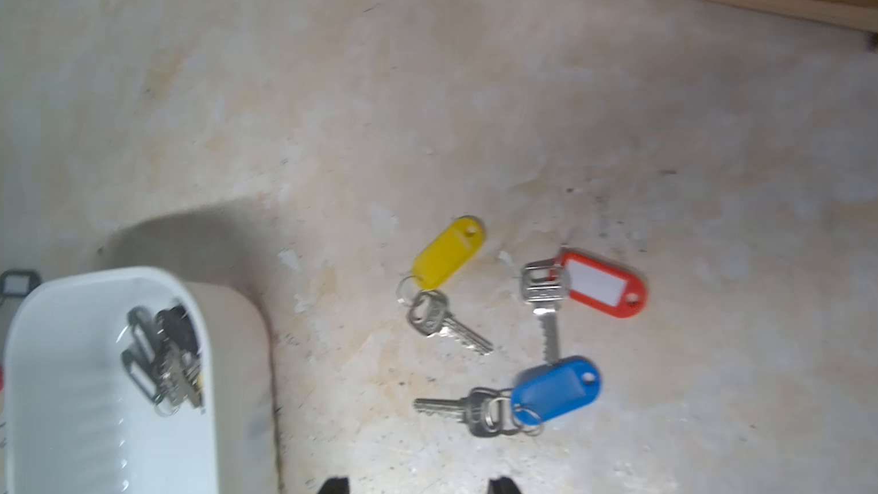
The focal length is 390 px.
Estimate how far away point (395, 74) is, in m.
0.240
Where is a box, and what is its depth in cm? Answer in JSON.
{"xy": [78, 451], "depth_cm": 26.2}
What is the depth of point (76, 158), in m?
0.327
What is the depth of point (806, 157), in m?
0.180
